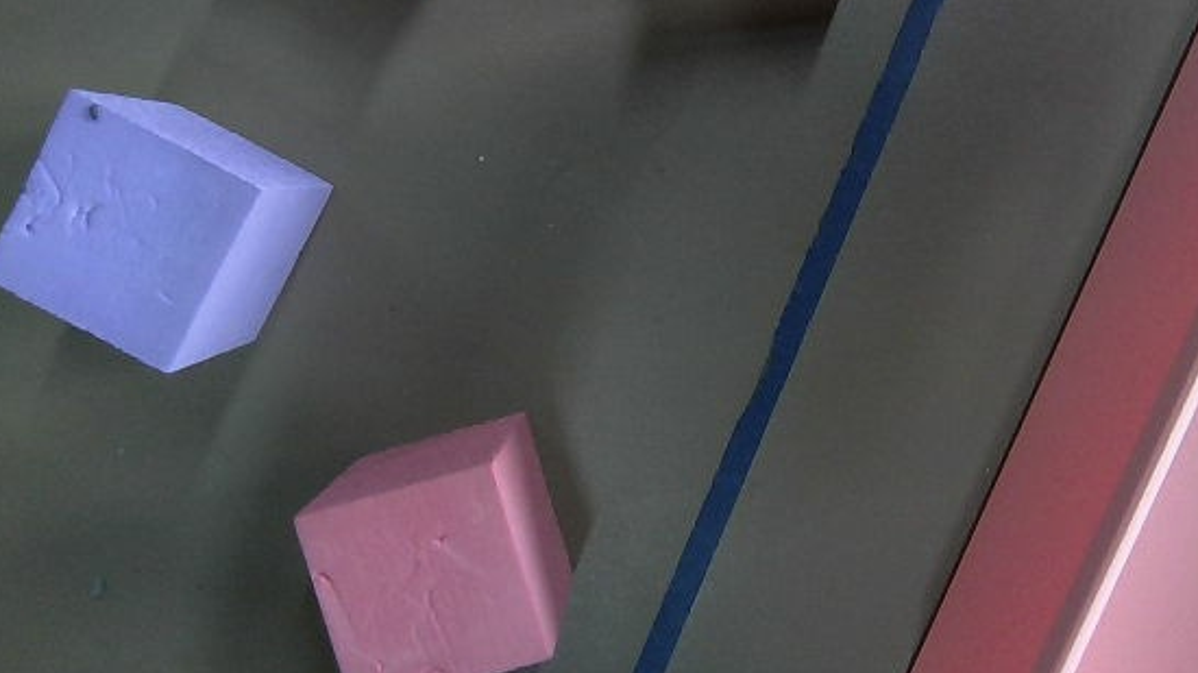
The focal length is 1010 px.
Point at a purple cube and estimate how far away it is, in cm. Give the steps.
Location: (155, 229)
Edge pixels: (36, 168), (278, 294)
Size in the image = sqrt((278 - 36)^2 + (294 - 168)^2) = 273 px
True size: about 7.8 cm
Depth = focal length * true size / size in the image = 1010 * 7.8 / 273 = 28.9 cm
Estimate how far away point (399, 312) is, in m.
0.338
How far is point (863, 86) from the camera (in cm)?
33.5
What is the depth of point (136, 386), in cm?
33.9
